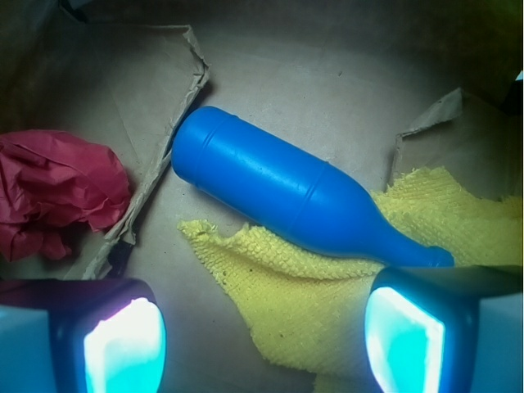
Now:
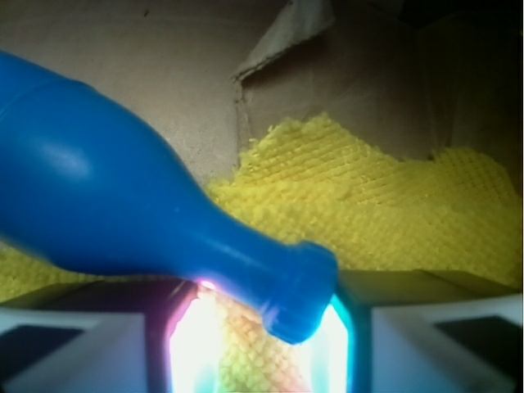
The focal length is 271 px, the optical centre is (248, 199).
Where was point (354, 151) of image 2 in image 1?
[453, 188]
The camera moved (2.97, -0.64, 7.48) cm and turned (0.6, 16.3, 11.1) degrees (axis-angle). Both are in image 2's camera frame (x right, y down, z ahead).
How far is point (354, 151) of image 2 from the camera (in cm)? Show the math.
Match in image 1: (453, 188)
Lens distortion: too large to triangulate
Estimated depth: about 7.2 cm
